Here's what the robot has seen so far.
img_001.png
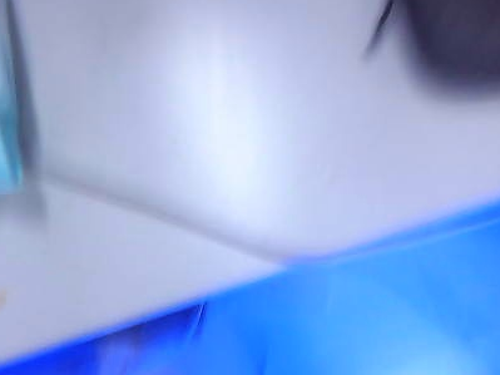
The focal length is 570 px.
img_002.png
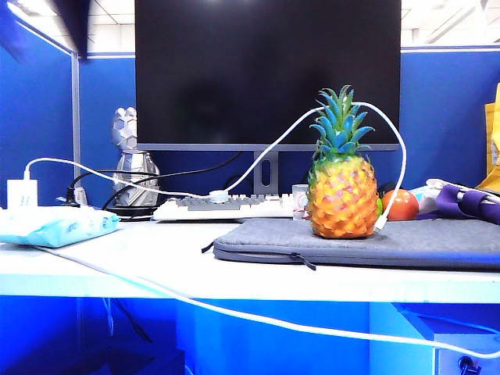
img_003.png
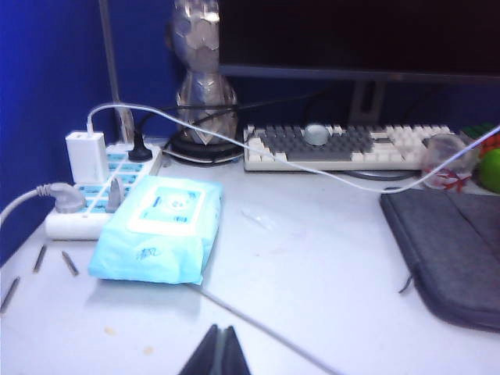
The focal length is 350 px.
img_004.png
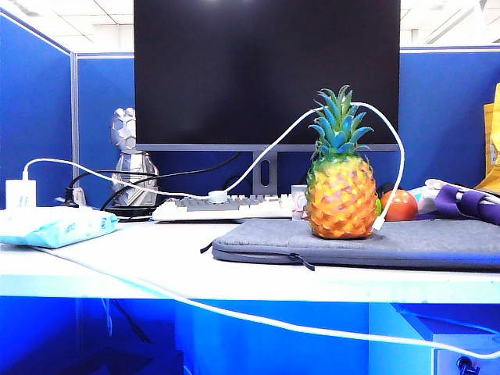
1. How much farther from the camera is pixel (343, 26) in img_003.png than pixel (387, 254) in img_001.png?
8.5 in
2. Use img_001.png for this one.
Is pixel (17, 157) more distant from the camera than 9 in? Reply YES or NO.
YES
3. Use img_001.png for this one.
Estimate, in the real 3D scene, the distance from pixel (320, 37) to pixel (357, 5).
Around 1.2 in
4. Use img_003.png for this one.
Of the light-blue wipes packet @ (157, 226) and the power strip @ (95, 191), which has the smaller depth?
The light-blue wipes packet
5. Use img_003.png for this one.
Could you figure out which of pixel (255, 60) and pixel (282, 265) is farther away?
Pixel (255, 60)
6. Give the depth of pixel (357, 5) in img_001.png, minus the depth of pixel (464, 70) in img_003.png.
-10.7 in
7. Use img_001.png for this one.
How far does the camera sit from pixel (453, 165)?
Around 13.0 in
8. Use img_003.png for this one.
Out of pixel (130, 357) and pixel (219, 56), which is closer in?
Pixel (130, 357)
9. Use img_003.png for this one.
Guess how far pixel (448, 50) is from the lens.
Around 23.9 in
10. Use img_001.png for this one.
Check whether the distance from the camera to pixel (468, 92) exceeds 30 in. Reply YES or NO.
NO
